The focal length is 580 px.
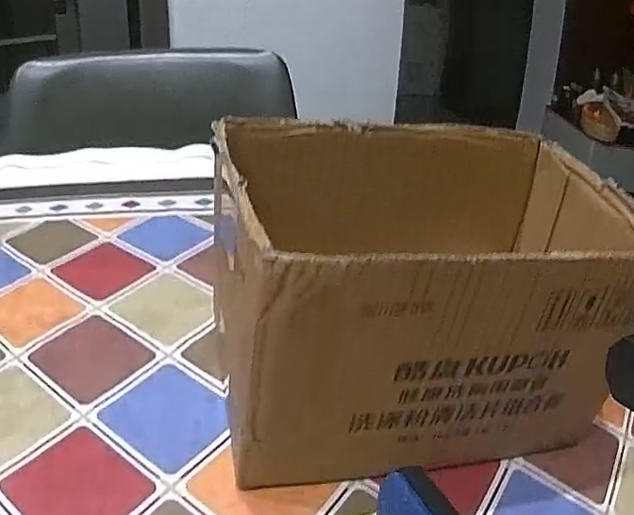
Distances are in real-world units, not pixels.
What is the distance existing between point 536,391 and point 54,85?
0.638m

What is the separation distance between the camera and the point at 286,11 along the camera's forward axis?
1330 millimetres

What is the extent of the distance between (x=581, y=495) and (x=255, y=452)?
0.213 metres

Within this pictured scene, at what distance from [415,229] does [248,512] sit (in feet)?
0.705

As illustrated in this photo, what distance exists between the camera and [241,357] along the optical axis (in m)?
0.266

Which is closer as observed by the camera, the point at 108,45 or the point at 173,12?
the point at 173,12

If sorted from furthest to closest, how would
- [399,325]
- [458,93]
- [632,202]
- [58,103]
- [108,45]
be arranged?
[458,93] → [108,45] → [58,103] → [632,202] → [399,325]

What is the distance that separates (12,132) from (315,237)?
47.9 centimetres

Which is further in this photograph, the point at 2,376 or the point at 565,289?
the point at 2,376

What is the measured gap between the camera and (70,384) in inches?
13.30

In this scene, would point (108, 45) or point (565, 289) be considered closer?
point (565, 289)

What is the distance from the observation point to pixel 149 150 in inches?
26.37

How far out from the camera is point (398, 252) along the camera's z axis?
1.324 feet

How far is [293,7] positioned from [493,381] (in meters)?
1.247

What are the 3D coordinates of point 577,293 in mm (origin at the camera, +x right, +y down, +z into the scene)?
(127, 14, 258)

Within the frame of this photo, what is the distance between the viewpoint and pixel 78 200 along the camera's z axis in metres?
0.553

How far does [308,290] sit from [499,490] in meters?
0.192

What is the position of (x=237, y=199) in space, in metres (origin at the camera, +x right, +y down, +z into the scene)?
(-0.034, -0.025, 0.249)

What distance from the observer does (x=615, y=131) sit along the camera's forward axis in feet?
6.939

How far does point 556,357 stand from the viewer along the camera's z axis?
11.09 inches

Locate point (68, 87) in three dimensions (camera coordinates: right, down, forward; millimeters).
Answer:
(-300, -221, 659)

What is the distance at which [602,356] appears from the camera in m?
0.293

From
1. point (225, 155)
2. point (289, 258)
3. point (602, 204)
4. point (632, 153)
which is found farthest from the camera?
point (632, 153)
